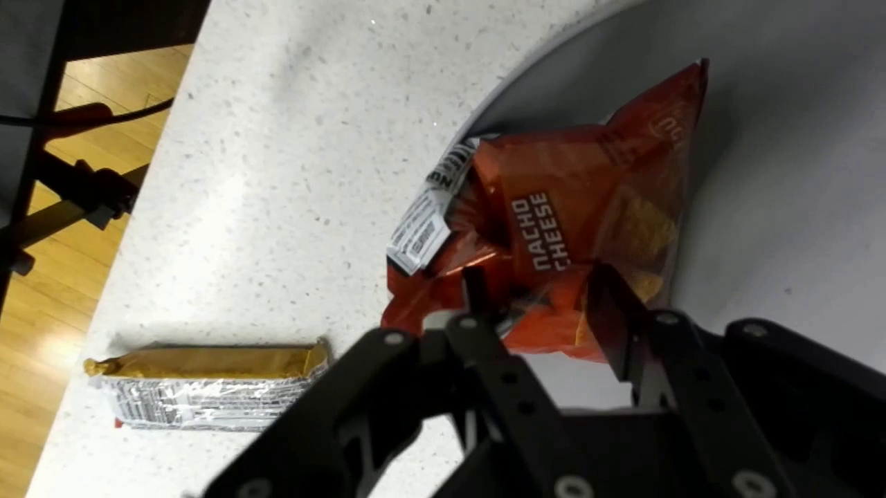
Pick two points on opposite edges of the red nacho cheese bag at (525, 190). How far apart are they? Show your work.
Actual size ≈ 8.8 cm
Edge pixels: (430, 173), (679, 218)
Apparent size = sqrt((679 - 430)^2 + (218 - 173)^2) = 253 px
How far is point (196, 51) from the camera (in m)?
0.20
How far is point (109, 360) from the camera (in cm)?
25.7
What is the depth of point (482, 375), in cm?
9.6
